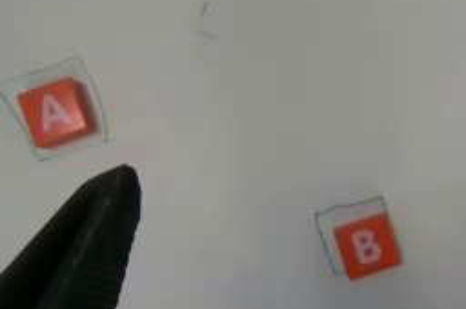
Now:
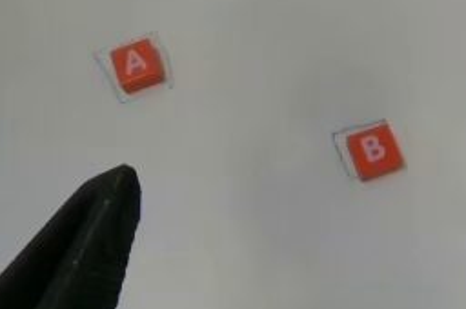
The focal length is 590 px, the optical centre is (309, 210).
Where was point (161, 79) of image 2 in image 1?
[91, 131]
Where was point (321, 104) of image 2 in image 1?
[302, 174]
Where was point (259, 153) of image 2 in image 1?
[223, 238]
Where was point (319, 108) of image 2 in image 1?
[299, 178]
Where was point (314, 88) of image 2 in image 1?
[293, 150]
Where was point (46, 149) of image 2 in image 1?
out of view
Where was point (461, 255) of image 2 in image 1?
out of view
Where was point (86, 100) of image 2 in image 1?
out of view
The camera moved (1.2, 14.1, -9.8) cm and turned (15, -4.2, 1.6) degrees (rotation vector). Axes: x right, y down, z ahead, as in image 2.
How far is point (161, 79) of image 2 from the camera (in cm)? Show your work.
In image 1: (91, 131)
Lens distortion: small
Without the rotation = (91, 131) rotated by (-15, 4.2, -1.6) degrees = (139, 292)
Disparity in y = 292 - 79 = 213 px
Pixels from centre = 292 - 210 = 82 px
Depth = (focal length * move down - pixels from centre * move ahead) / disparity = (590 * 14.1 - 82 * (-9.8)) / 213 = (8319 - (-803.6)) / 213 = 9122.6 / 213 = 42.8 cm
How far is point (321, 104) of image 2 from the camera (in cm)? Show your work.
In image 1: (302, 174)
Lens distortion: small
Without the rotation = (302, 174) rotated by (-15, 4.2, -1.6) degrees = (347, 330)
Disparity in y = 330 - 104 = 226 px
Pixels from centre = 330 - 210 = 120 px
Depth = (focal length * move down - pixels from centre * move ahead) / disparity = (590 * 14.1 - 120 * (-9.8)) / 226 = (8319 - (-1176)) / 226 = 9495 / 226 = 42.0 cm
